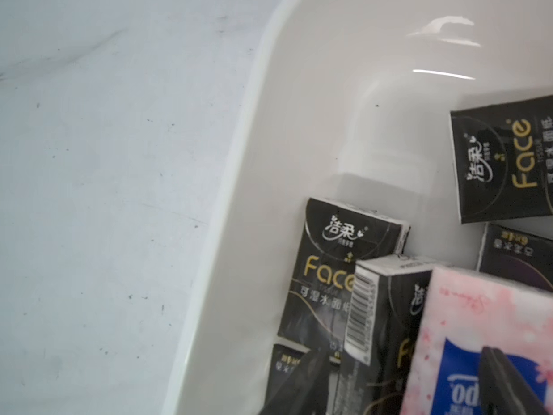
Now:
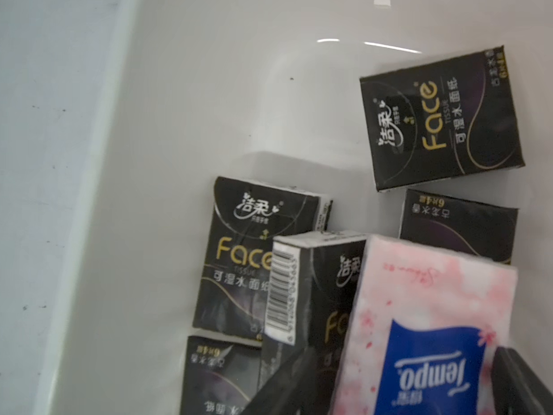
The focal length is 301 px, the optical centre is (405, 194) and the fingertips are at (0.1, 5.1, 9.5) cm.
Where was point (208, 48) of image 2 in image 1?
[316, 80]
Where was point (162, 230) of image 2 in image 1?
[263, 247]
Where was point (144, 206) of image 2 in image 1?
[253, 225]
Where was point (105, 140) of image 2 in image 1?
[236, 167]
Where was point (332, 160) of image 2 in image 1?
[413, 185]
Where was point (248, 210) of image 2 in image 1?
[335, 232]
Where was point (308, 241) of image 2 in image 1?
[386, 269]
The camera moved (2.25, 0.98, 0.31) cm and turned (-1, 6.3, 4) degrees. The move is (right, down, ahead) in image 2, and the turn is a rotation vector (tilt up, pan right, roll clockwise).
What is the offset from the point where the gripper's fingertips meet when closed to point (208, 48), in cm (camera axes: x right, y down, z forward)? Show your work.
In image 1: (316, 80)
Lens distortion: small
Corrected for the turn = (316, 80) rotated by (1, -6.3, -4) degrees = (269, 77)
Parallax in x = 269 − 208 = 61 px
Pixels from centre = 269 − 405 = -136 px
Depth = (focal length × move right − pixels from centre × move ahead) ÷ parallax = (301 × 2.25 − (-136) × 0.31) ÷ 61 = (677.25 − (-42.16)) ÷ 61 = 719.41 ÷ 61 = 11.8 cm
Right of the camera ≈ -7.7 cm
Down from the camera ≈ -5.3 cm
From the fingertips = (right, down, depth) − fingertips = (-7.7, -5.3, 11.8) − (0.1, 5.1, 9.5) = (-7.8, -10.4, 2.3) cm
Would the fingertips close on that exact spot? no
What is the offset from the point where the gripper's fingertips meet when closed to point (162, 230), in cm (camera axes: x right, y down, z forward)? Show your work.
In image 1: (263, 247)
Lens distortion: small
Corrected for the turn = (263, 247) rotated by (1, -6.3, -4) degrees = (225, 256)
Parallax in x = 225 − 162 = 63 px
Pixels from centre = 225 − 405 = -180 px
Depth = (focal length × move right − pixels from centre × move ahead) ÷ parallax = (301 × 2.25 − (-180) × 0.31) ÷ 63 = (677.25 − (-55.8)) ÷ 63 = 733.05 ÷ 63 = 11.6 cm
Right of the camera = (x − centre x) × depth ÷ focal length = (162 − 405) × 11.6 ÷ 301 = -9.4 cm
Down from the camera = (y − centre y) × depth ÷ focal length = (230 − 194) × 11.6 ÷ 301 = 1.4 cm
From the fingertips = (right, down, depth) − fingertips = (-9.4, 1.4, 11.6) − (0.1, 5.1, 9.5) = (-9.5, -3.7, 2.1) cm
Would the fingertips close on that exact spot? no
